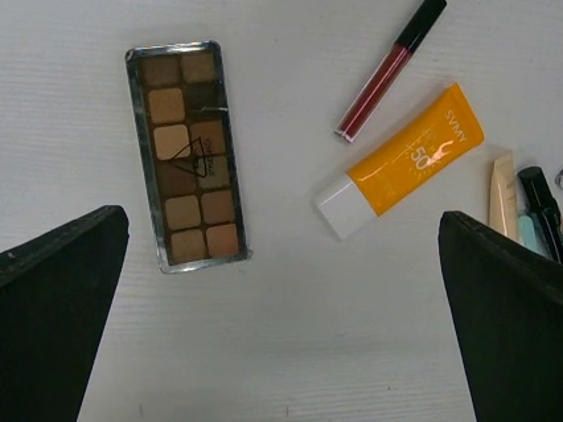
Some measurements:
Is it untrue that the red lip gloss is not left of the beige tube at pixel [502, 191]? -> yes
Trimming the image upward from its lower edge, which of the beige tube or the red lip gloss is the first to be trimmed off? -> the beige tube
Would pushing the beige tube to the left, as seen from the camera, move it toward the red lip gloss? -> yes
Scanning this photo from top to bottom, which do you reach first, the beige tube or the red lip gloss? -> the red lip gloss
